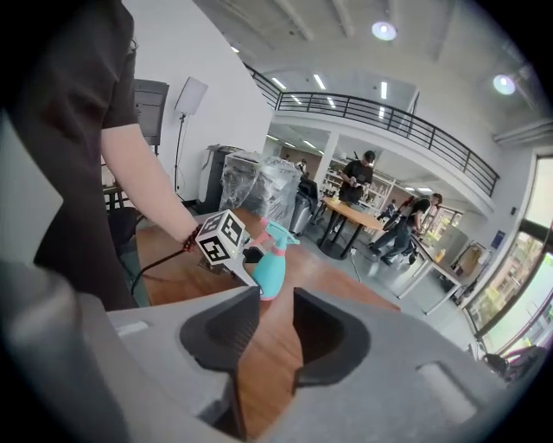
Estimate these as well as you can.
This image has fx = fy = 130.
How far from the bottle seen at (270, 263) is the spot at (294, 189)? Roughly 1.05 m.
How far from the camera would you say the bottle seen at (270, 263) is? I'd say 0.29 m.
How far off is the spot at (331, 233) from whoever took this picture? Estimated at 2.54 m.
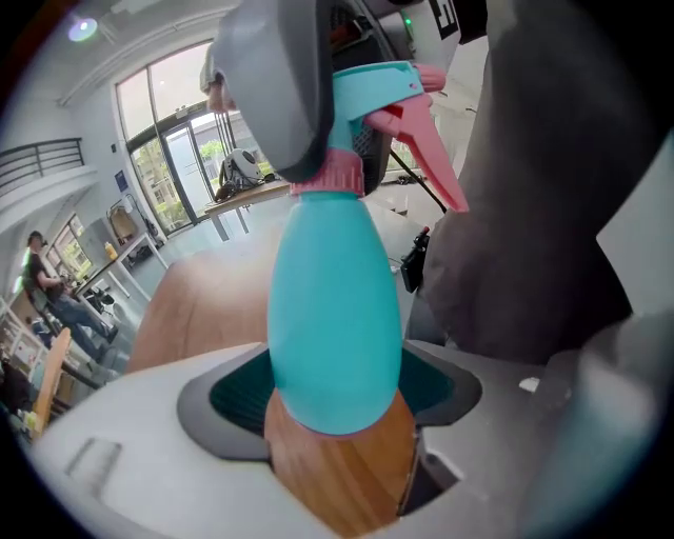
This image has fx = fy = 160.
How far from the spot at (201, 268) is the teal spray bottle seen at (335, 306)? Roughly 0.56 m.
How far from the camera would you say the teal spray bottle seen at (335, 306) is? I'd say 0.07 m.
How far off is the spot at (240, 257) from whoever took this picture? Estimated at 0.44 m.
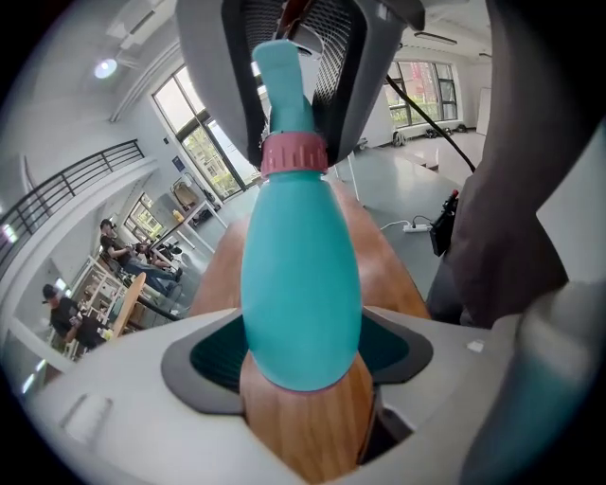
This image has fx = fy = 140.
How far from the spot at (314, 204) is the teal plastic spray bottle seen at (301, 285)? Roughly 0.04 m.
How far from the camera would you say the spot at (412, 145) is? I'd say 2.60 m.
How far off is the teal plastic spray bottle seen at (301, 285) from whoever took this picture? Estimated at 0.07 m.
